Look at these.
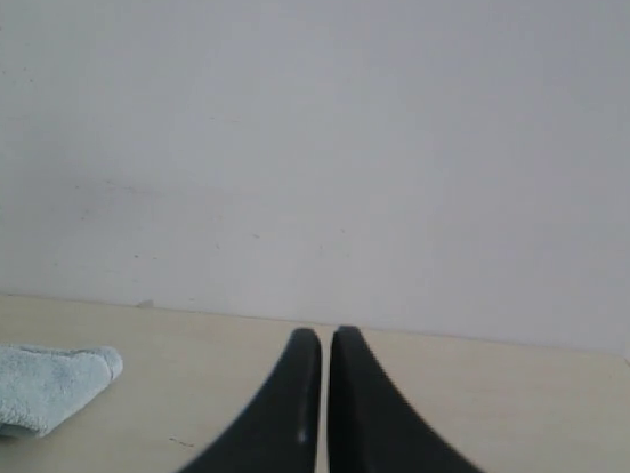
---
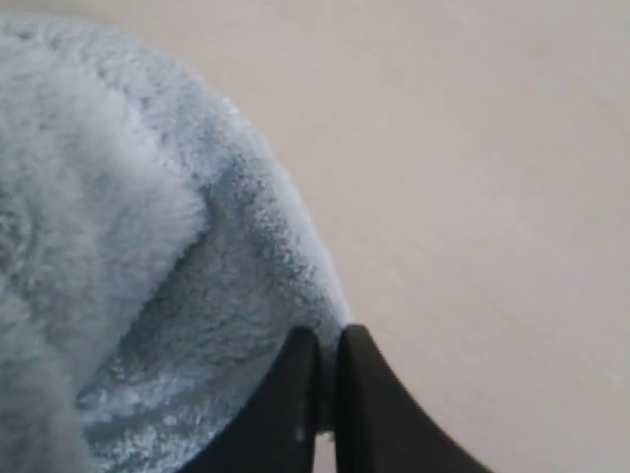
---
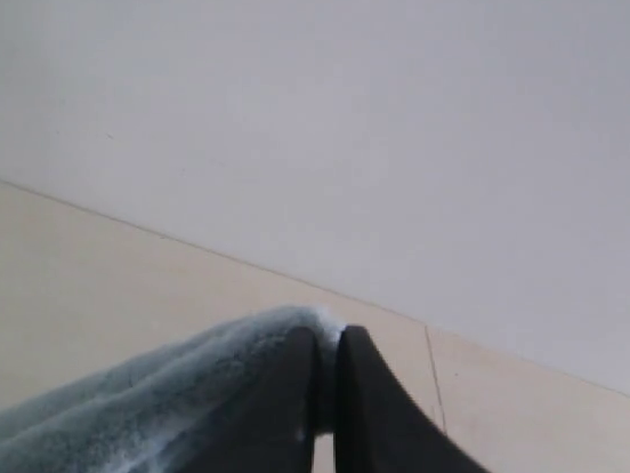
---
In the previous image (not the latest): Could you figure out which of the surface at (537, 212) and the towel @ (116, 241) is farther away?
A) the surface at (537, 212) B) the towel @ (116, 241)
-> A)
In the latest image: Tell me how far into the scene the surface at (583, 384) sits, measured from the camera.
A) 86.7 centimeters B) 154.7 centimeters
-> A)
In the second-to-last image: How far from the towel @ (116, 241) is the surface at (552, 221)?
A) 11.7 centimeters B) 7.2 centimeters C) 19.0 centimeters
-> A)
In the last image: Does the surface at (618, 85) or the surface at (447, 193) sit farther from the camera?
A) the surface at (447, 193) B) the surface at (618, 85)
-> A)
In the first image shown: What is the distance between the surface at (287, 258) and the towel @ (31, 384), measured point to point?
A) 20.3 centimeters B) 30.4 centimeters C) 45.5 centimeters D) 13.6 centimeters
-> B)
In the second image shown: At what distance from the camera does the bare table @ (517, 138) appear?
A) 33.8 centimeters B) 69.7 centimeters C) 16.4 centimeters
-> C)
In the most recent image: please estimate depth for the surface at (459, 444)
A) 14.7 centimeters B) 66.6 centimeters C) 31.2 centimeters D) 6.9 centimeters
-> B)
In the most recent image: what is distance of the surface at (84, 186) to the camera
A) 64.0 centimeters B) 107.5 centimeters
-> A)
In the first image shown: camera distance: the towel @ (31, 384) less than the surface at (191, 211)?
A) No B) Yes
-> B)
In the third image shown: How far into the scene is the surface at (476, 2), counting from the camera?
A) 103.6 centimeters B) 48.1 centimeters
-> B)
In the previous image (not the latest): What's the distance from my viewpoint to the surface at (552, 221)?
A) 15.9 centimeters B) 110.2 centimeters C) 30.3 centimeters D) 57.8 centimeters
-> A)
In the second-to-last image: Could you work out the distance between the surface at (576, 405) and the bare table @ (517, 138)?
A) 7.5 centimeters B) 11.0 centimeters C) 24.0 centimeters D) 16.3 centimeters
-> A)
